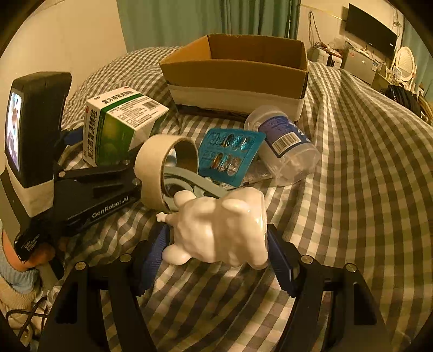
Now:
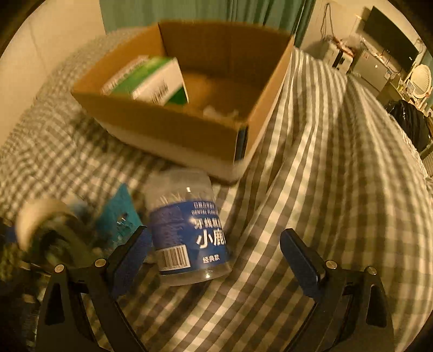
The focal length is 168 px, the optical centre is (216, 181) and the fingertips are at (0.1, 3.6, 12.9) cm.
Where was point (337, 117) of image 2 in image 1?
[340, 94]
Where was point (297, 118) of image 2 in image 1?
[315, 96]
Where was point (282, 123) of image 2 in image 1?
[308, 98]
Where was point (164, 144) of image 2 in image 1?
[242, 96]
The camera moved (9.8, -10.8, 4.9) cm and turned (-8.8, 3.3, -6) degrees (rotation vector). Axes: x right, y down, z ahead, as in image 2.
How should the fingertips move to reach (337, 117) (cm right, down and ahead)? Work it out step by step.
Match in image 1: (340, 94)
Lens distortion: too large to triangulate
Depth by eye: about 20.3 cm
Right of the camera: about 19.6 cm
Down from the camera: about -10.4 cm
Offset = (right, down, depth) - fingertips = (19.6, -10.4, 20.3) - (0.1, 3.6, 12.9) = (19.5, -14.0, 7.4) cm
Would the fingertips close on that exact spot? no
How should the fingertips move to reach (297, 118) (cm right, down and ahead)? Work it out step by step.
Match in image 1: (315, 96)
Lens distortion: too large to triangulate
Depth by eye: about 20.8 cm
Right of the camera: about 11.6 cm
Down from the camera: about -9.1 cm
Offset = (right, down, depth) - fingertips = (11.6, -9.1, 20.8) - (0.1, 3.6, 12.9) = (11.5, -12.7, 7.9) cm
Would the fingertips close on that exact spot? no
